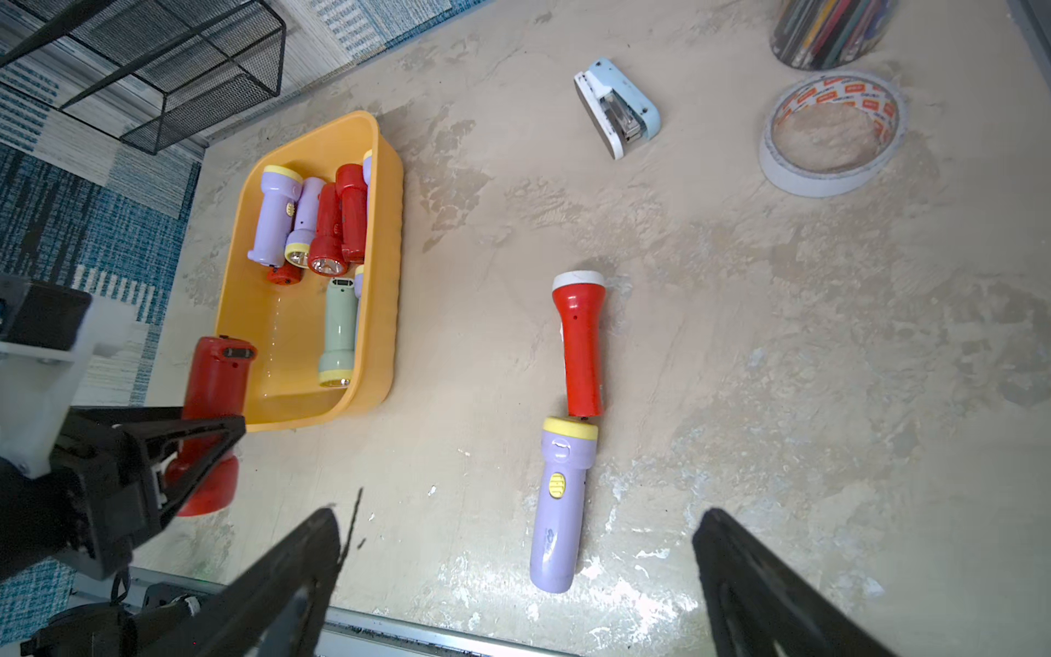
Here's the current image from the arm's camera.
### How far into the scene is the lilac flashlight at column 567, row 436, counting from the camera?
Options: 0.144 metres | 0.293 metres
0.293 metres

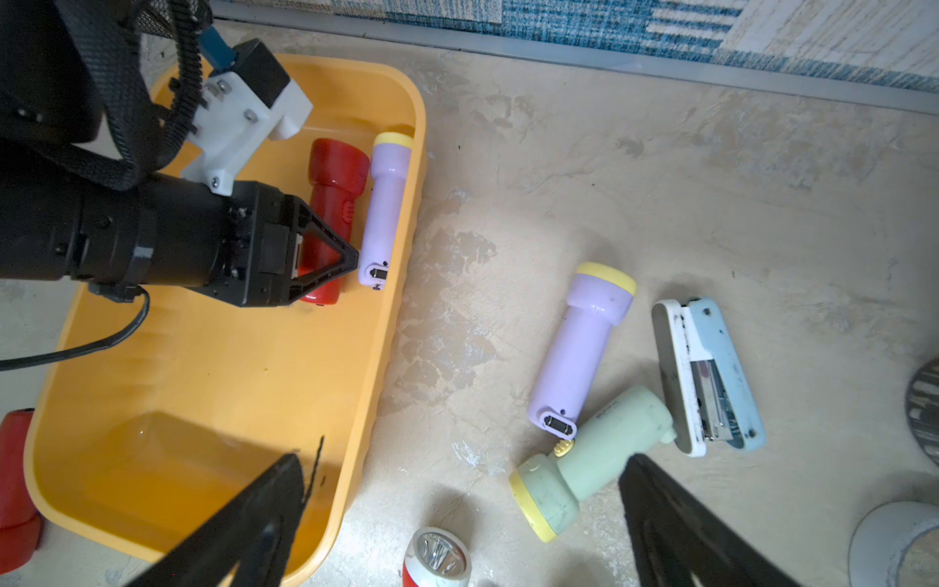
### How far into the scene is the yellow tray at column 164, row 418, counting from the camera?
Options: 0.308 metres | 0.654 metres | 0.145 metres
0.308 metres

